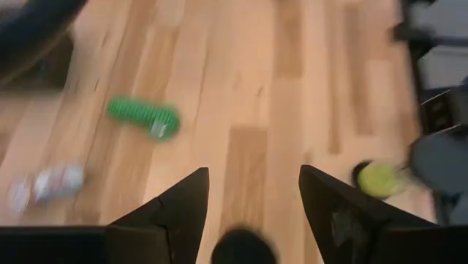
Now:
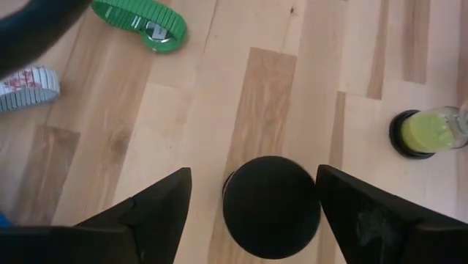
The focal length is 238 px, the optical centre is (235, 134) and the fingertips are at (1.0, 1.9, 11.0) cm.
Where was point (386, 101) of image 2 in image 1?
[345, 155]
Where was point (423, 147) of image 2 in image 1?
[376, 192]
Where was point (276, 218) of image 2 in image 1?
out of view
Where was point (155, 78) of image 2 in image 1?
[157, 160]
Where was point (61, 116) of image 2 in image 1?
[84, 200]
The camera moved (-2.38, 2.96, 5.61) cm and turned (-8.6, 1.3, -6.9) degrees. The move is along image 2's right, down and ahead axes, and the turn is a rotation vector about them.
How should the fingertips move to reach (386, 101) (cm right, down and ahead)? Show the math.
Same point in image 1: (345, 155)
Lens distortion: small
With the camera's turn undone = (345, 155) rotated by (8.6, -1.3, 6.9) degrees = (337, 132)
Disparity in x = 337 − 386 = -49 px
Pixels from centre = 337 − 235 = 102 px
Depth = (focal length × move right − pixels from centre × move ahead) / disparity = (238 × (-2.38) − 102 × 5.61) / (-49) = (-566.44 − 572.22) / (-49) = -1138.66 / (-49) = 23.2 cm
Right of the camera ≈ 14.9 cm
Down from the camera ≈ -3.2 cm
From the fingertips = (right, down, depth) − fingertips = (14.9, -3.2, 23.2) − (1.0, 1.9, 11.0) = (13.9, -5.1, 12.2) cm
Between the fingers? no
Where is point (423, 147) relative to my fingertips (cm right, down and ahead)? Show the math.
Same point in image 1: (376, 192)
Lens distortion: small
With the camera's turn undone = (376, 192) rotated by (8.6, -1.3, 6.9) degrees = (359, 170)
Disparity in x = 359 − 423 = -64 px
Pixels from centre = 359 − 235 = 124 px
Depth = (focal length × move right − pixels from centre × move ahead) / disparity = (238 × (-2.38) − 124 × 5.61) / (-64) = (-566.44 − 695.64) / (-64) = -1262.08 / (-64) = 19.7 cm
Right of the camera ≈ 15.8 cm
Down from the camera ≈ 1.1 cm
From the fingertips = (right, down, depth) − fingertips = (15.8, 1.1, 19.7) − (1.0, 1.9, 11.0) = (14.8, -0.8, 8.7) cm
Between the fingers? no
